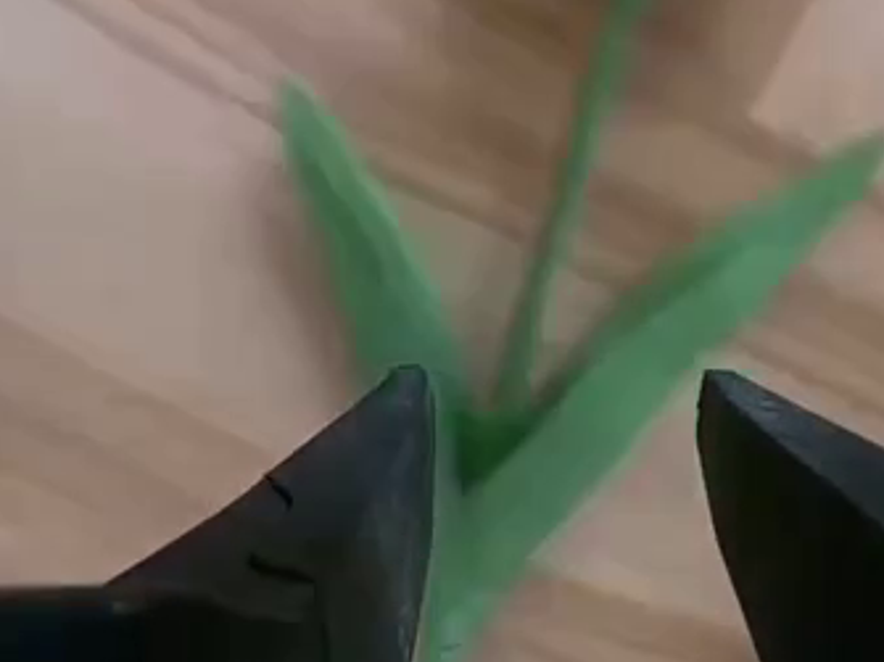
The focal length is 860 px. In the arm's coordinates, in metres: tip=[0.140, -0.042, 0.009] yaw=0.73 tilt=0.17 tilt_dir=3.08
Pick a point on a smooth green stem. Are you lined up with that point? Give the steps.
Smooth green stem: at (510, 423)
Where the gripper would land: (589, 334)
Gap right in the picture ≈ -0.013 m
Gap up in the picture ≈ -0.016 m
Picture right, in the arm's axes = (cos(yaw), sin(yaw)) = (cos(0.73), sin(0.73)) = (0.745, 0.667)
Picture up, in the arm's axes = (-sin(yaw), cos(yaw)) = (-0.667, 0.745)
Move = gap right * picture right + gap up * picture up = -0.013 * (0.745, 0.667) + (-0.016) * (-0.667, 0.745) = (0.001, -0.021) m
Target = tip + move = (0.140, -0.042) + (0.001, -0.021) = (0.141, -0.063) m
Length of the move = sqrt(0.001^2 + (-0.021)^2) = 0.021 m
Lined up (within 0.02 m)? 0.021 >= 0.02, so no
